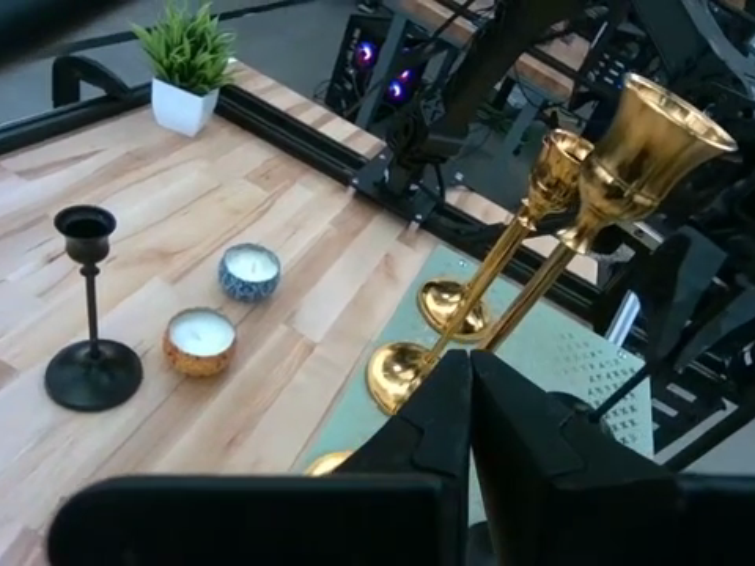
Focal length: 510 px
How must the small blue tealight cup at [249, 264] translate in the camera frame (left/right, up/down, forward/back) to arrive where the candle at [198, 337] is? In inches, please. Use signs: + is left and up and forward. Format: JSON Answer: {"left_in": 0.7, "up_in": -2.8, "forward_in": -3.3}
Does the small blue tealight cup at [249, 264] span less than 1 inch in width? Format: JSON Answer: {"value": false}
